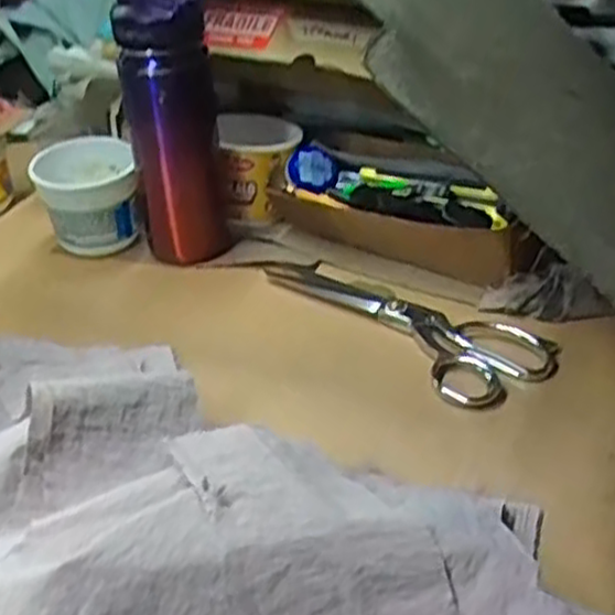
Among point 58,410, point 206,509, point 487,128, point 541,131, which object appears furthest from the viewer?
point 541,131

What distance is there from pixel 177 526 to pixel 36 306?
408 mm

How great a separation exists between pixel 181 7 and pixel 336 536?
40.6cm

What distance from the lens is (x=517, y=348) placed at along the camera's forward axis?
57.2 cm

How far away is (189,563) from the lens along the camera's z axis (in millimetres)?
325

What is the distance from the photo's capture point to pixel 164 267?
0.700 metres

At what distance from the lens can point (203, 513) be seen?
34.6 centimetres

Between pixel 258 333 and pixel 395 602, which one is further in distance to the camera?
pixel 258 333

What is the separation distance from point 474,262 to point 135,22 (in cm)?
30.9

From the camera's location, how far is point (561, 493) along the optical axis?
46.6 cm

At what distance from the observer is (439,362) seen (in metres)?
0.565

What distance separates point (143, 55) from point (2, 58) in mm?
454

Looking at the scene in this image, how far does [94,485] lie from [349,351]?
23.9cm

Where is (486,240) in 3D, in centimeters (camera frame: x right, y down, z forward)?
(13.3, -5.0, 61.2)

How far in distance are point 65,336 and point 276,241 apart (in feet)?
0.646

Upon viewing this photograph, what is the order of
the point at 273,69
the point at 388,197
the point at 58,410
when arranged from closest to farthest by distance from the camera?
the point at 58,410, the point at 388,197, the point at 273,69

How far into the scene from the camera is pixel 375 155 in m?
0.738

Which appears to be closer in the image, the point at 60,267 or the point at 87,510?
the point at 87,510

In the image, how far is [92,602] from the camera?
31.1cm

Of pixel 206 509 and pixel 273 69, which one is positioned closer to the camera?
pixel 206 509

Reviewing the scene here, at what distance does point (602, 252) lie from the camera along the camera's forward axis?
21.35 inches

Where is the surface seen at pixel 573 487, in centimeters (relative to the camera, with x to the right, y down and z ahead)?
(15.3, 10.3, 46.8)

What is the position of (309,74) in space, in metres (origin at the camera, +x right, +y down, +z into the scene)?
(0.001, -0.197, 0.694)
